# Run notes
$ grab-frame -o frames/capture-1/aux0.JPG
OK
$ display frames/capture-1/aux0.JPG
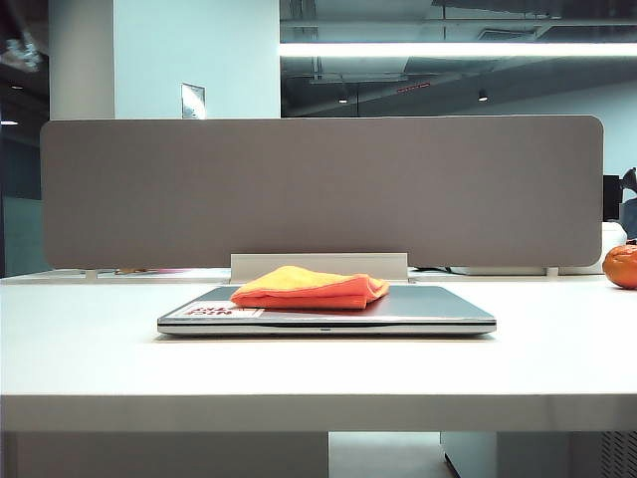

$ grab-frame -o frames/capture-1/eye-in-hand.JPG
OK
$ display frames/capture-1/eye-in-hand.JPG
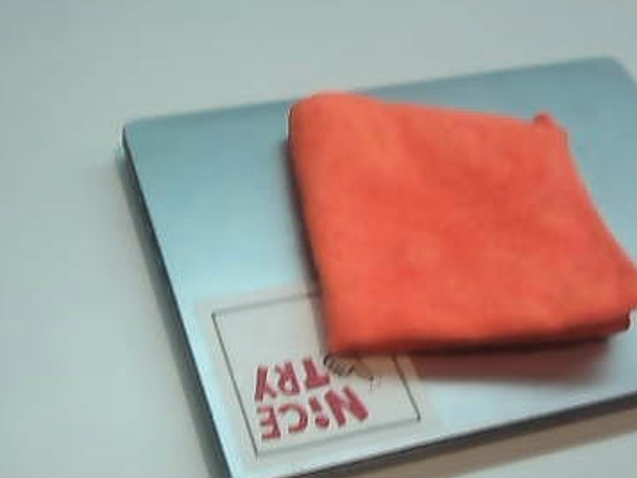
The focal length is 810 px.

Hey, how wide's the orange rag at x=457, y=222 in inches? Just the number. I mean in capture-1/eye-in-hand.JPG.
6.1
